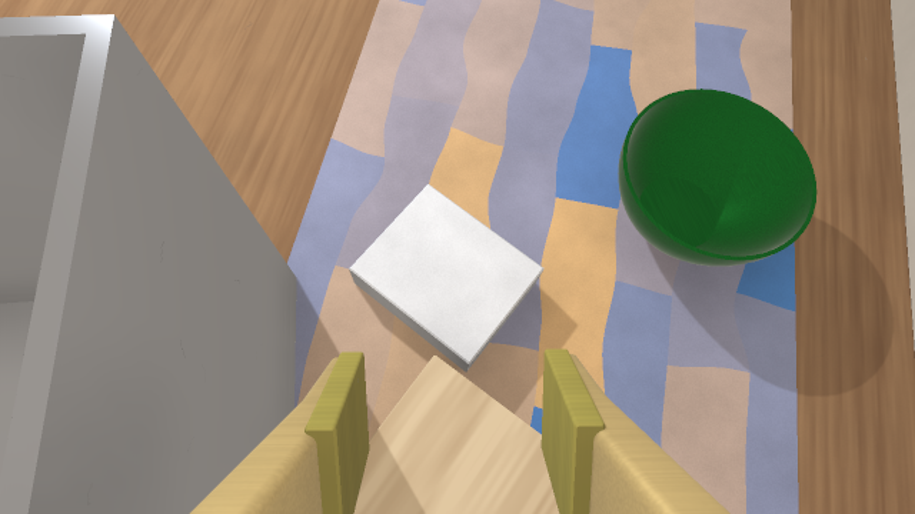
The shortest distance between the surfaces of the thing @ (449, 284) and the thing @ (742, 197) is 47 mm.
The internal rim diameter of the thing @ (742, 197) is 86 mm.
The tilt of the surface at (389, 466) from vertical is 90 degrees.
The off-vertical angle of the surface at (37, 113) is 0 degrees.
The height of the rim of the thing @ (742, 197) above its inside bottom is 45 mm.
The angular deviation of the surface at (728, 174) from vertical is 35 degrees.
